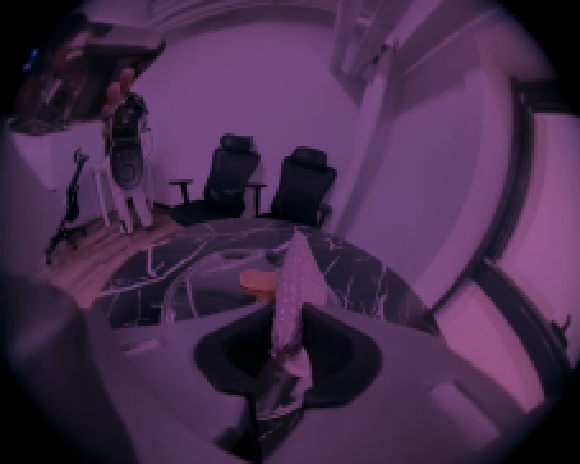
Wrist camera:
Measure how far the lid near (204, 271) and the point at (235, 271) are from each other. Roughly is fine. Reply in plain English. Around 6 cm.
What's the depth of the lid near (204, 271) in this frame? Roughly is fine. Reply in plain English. Roughly 24 cm from the viewpoint.
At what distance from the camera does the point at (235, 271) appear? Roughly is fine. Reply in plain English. Close to 27 cm.
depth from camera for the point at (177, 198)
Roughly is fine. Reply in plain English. I'd estimate 158 cm.
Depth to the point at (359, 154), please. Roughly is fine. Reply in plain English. Estimated at 76 cm.
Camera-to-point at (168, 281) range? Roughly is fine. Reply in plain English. I'd estimate 19 cm.
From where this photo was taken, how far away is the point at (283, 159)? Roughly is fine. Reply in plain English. 123 cm from the camera.
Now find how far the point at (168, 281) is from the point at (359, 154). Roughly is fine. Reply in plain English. 106 cm or so.
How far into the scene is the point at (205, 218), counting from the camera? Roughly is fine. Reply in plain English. About 91 cm from the camera.
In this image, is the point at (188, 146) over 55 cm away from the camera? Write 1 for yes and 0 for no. 1
